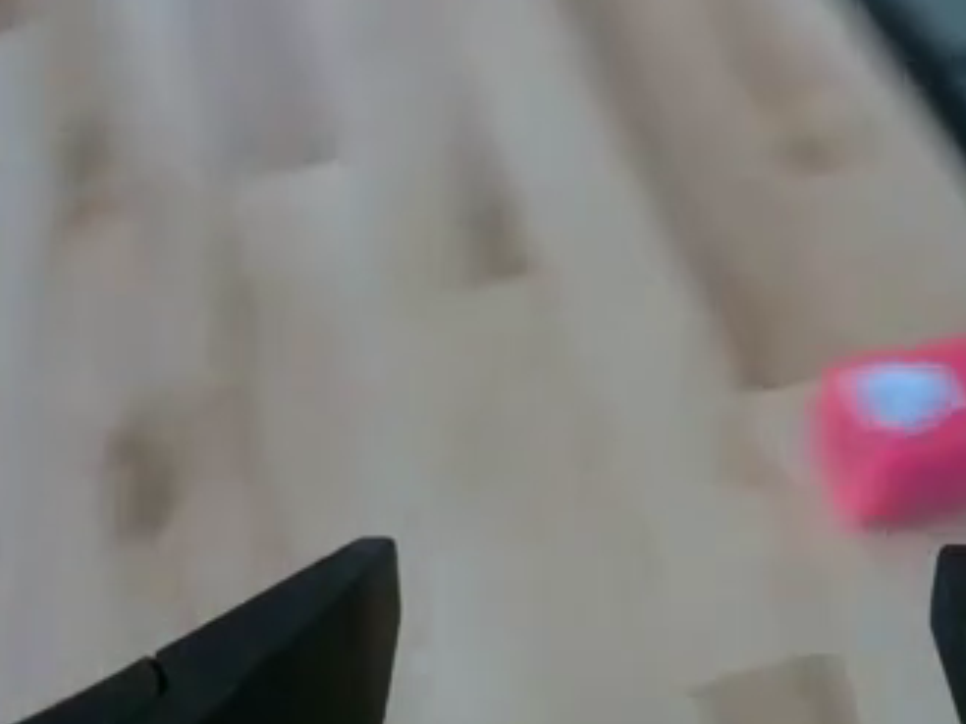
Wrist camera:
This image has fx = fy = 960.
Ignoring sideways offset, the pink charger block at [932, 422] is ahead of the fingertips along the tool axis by 10.3 cm.
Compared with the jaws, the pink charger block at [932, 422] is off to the right.
